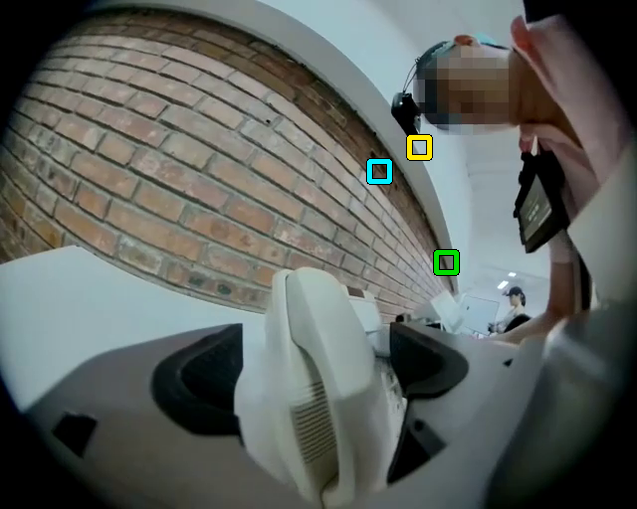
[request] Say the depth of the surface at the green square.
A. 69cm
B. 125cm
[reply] B
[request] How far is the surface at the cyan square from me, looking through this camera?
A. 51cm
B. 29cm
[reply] A
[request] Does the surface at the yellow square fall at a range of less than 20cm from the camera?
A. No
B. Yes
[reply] A
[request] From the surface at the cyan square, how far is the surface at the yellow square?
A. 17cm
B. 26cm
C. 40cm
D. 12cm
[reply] A
